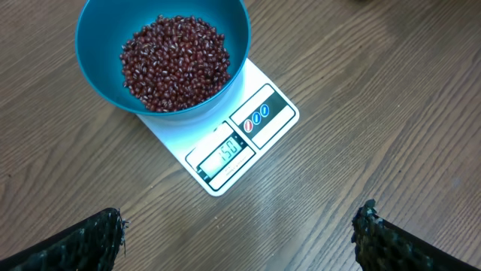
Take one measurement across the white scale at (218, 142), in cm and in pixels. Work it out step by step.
Actual size ≈ 15.2 cm
Edges: (176, 158), (266, 76)
Size in the image = sqrt((266 - 176)^2 + (158 - 76)^2) = 122 px
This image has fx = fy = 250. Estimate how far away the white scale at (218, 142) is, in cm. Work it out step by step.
Depth = focal length * actual size / size in the image = 250 * 15.2 / 122 = 31.1 cm
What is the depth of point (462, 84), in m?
0.344
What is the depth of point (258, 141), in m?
0.302
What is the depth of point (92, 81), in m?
0.223
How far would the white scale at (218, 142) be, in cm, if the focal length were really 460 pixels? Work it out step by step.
Depth = focal length * actual size / size in the image = 460 * 15.2 / 122 = 57.3 cm
